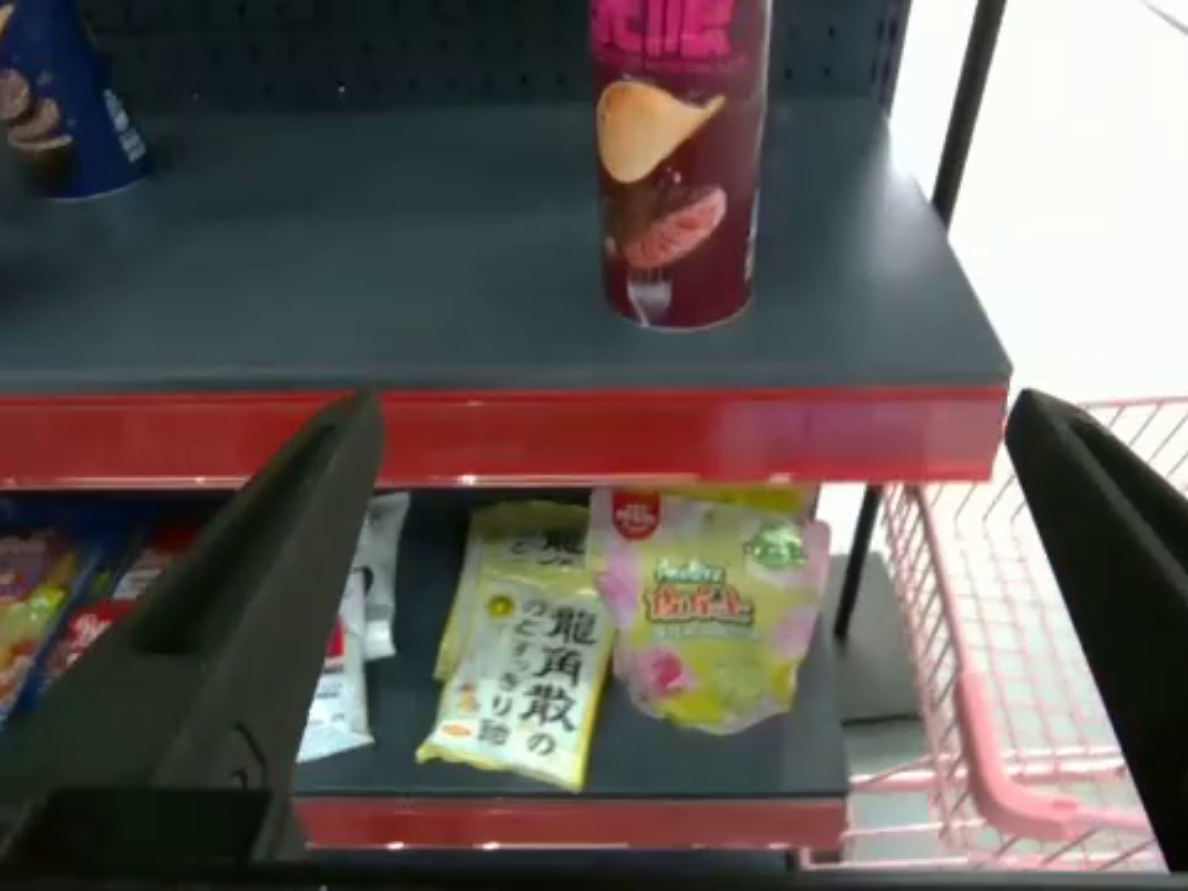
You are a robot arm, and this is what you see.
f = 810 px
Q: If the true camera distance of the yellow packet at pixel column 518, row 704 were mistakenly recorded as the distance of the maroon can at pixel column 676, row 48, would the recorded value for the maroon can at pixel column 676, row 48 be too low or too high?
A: too high
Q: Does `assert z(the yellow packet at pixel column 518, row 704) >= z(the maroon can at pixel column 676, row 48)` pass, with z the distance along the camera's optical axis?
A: yes
